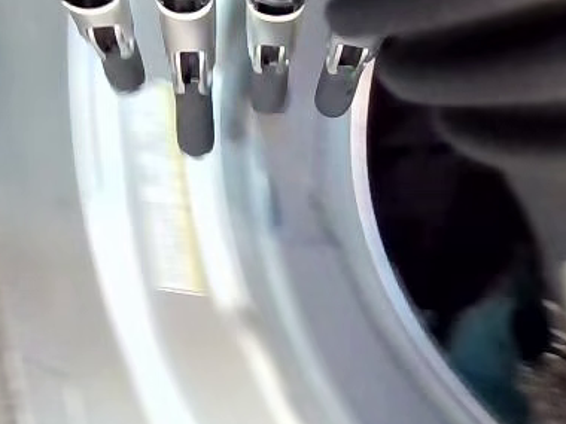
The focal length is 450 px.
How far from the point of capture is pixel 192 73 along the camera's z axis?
0.444 feet

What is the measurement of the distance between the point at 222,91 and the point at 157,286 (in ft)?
0.30

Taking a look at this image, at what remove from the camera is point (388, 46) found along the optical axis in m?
0.07

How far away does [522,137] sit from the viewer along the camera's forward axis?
0.237 ft

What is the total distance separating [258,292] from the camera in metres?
0.18

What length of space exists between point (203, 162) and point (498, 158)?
0.417 feet

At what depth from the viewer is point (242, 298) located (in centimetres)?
18.6

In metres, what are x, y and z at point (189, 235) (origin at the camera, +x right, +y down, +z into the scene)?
(-0.040, 0.010, 0.194)

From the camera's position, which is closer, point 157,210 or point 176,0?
point 176,0

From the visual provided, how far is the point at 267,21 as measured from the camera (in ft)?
0.41

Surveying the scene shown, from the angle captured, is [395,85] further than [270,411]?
No

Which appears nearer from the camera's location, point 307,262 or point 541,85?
point 541,85

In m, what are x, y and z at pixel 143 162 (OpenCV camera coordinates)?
(-0.061, -0.022, 0.194)

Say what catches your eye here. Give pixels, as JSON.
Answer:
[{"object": "pale ring", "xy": [233, 319]}]

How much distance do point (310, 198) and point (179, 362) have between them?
93 millimetres

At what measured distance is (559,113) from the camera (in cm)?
6.6

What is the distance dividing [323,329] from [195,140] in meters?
0.09

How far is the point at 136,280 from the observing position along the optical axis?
8.25 inches
